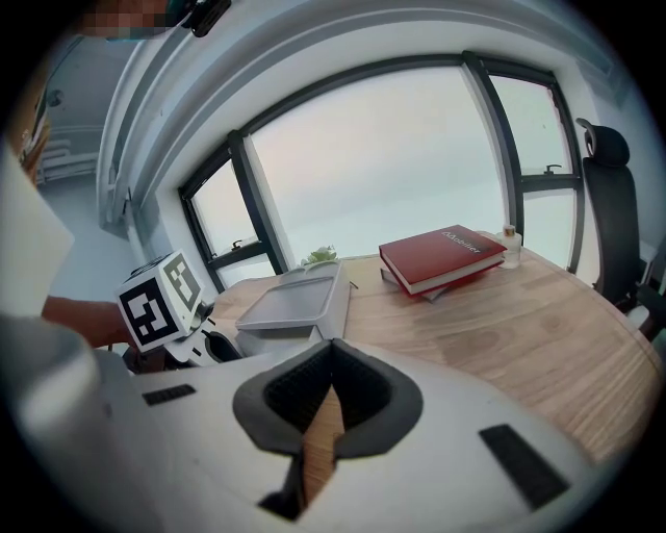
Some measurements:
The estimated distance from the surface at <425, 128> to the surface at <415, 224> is 56.0 cm.
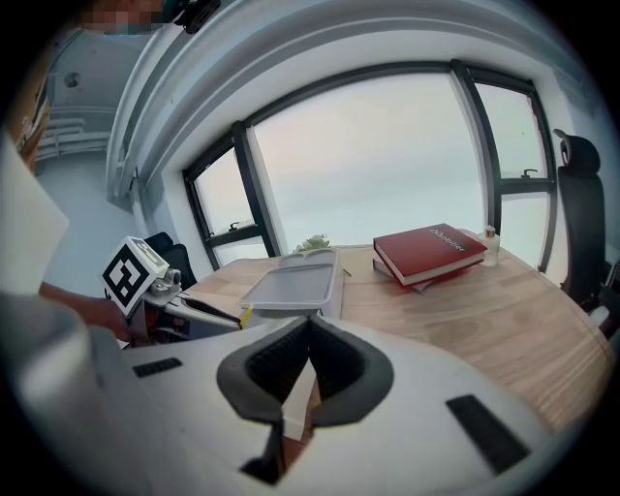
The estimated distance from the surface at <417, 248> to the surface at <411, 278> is 9.2 cm.
